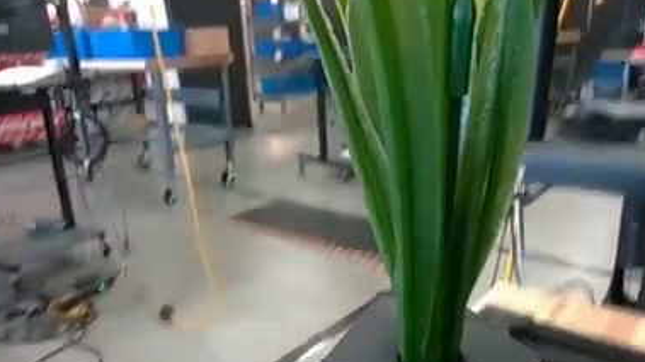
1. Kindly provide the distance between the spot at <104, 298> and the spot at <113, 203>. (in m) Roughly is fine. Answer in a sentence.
They're about 1.3 meters apart.
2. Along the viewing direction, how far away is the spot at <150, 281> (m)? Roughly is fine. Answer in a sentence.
It's roughly 2.7 meters from the lens.
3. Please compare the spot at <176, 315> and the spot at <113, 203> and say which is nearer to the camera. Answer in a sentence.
Pretty sure it's the spot at <176, 315>.
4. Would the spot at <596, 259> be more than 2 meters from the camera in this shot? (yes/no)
yes
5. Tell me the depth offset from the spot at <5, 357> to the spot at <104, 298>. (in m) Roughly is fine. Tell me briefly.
by 0.4 meters
